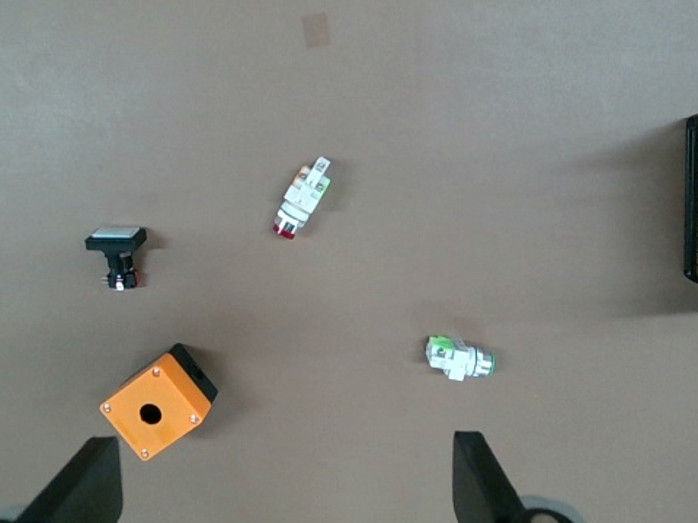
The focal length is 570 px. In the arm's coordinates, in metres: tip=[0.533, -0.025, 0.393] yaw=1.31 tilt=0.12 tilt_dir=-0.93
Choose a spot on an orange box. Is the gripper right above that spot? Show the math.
Orange box: pixel (167, 398)
Spot straight below the gripper: (344, 224)
Gap right in the image ≈ -0.168 m
Gap up in the image ≈ -0.155 m
Image right, in the arm's axes = (cos(yaw), sin(yaw)) = (cos(1.31), sin(1.31)) = (0.258, 0.966)
Image up, in the arm's axes = (-sin(yaw), cos(yaw)) = (-0.966, 0.258)
Move = gap right × image right + gap up × image up = -0.168 × (0.258, 0.966) + (-0.155) × (-0.966, 0.258) = (0.106, -0.202) m
Goal = tip + move = (0.533, -0.025) + (0.106, -0.202) = (0.639, -0.227) m
Length of the move = √(0.106² + (-0.202)²) = 0.228 m
Lined up (within 0.02 m)? 0.228 ≥ 0.02, so no
